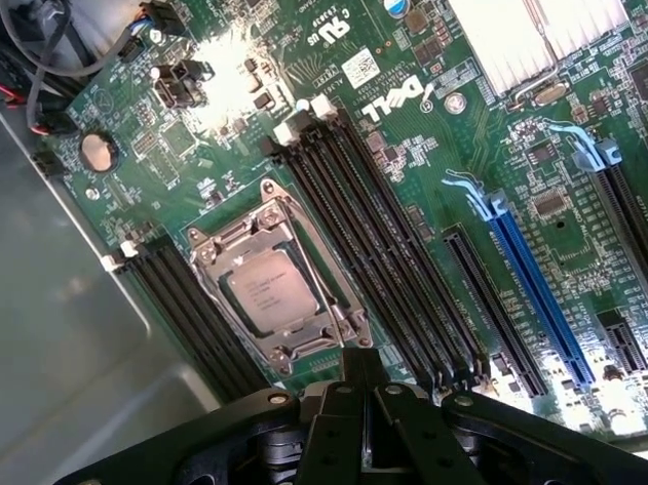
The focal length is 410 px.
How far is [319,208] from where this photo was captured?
0.192 metres

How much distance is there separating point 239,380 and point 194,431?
168mm

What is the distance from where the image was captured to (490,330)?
0.190 m

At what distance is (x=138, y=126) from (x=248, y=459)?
0.181 m

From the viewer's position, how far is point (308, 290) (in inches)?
8.08

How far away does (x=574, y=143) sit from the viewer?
0.467 feet

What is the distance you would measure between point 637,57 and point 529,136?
4.1cm

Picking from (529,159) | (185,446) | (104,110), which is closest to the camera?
(185,446)

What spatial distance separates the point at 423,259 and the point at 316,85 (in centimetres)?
9.1

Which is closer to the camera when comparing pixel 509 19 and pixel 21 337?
pixel 509 19

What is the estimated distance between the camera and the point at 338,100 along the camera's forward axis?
176mm

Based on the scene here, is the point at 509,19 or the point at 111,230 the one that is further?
the point at 111,230

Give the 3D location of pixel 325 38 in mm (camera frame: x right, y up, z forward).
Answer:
(0, 85, 169)

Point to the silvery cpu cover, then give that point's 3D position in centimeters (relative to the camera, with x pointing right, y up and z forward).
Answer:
[305, 257], at (-0.9, -0.8, 20.1)

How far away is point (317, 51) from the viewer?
0.171 metres

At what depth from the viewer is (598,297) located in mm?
171

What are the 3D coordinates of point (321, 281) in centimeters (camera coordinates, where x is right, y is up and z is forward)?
(-0.1, -2.0, 20.3)

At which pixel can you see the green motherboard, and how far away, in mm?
[428, 150], 171 mm

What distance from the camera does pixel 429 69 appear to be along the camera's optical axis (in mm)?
161
